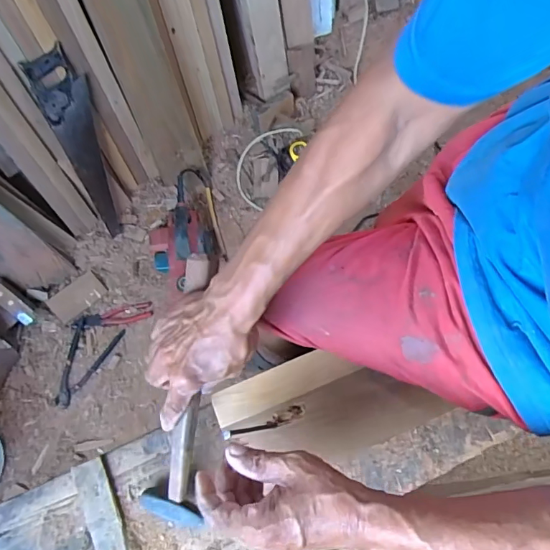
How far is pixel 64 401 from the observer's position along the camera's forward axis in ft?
3.52

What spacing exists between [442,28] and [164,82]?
0.93 metres

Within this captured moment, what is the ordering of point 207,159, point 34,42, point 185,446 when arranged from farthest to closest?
point 207,159 → point 34,42 → point 185,446

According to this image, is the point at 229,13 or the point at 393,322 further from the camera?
the point at 229,13

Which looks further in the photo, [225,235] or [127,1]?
[225,235]

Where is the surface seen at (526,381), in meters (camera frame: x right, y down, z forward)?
(0.221, 0.094, 0.407)

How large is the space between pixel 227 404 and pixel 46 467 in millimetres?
731

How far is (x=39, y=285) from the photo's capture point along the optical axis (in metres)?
1.14

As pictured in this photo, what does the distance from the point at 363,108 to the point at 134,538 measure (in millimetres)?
496

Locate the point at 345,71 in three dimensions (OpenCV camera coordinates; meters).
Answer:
(0.216, -0.621, 1.414)

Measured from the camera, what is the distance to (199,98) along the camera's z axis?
1237mm

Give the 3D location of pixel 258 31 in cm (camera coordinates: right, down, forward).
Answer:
(-4.4, -66.1, 126.0)

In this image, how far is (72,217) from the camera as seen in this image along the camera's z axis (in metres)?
1.19

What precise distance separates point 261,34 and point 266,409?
110.5cm

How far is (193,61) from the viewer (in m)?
1.16

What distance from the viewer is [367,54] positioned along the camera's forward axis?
149.8 cm

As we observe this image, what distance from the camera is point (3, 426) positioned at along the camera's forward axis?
1033 mm

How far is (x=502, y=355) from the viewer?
409mm

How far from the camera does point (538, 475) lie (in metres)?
0.91

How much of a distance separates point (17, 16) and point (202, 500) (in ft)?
2.96

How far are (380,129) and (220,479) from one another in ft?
1.08

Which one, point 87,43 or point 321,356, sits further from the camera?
point 87,43

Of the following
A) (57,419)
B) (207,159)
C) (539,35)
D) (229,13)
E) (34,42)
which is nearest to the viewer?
(539,35)
